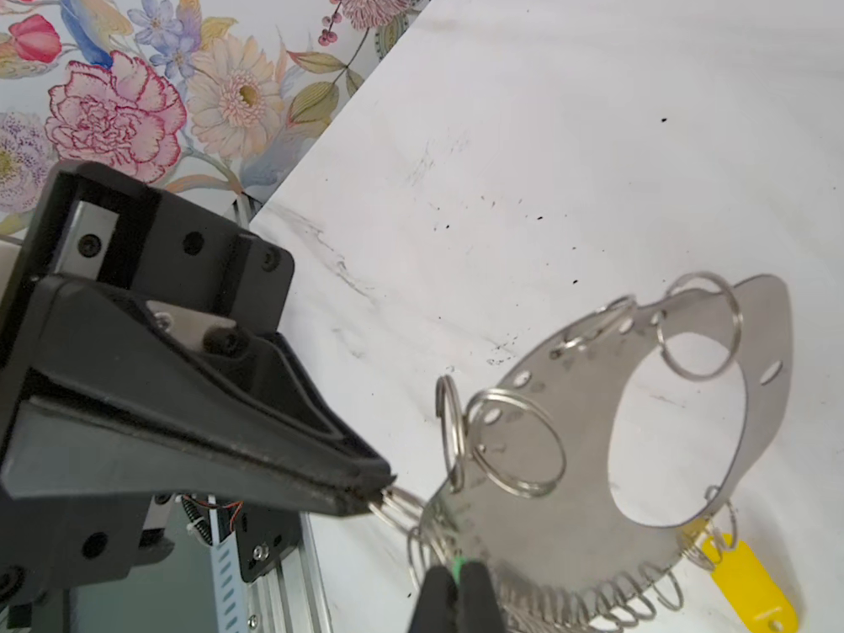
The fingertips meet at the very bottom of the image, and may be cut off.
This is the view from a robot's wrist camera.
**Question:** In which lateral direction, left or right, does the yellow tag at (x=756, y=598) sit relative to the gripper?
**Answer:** right

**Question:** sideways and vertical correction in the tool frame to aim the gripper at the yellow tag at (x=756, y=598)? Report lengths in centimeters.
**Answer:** 13.7 to the right and 14.4 down

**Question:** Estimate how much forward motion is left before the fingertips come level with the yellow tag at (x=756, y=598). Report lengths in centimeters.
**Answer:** 10.1

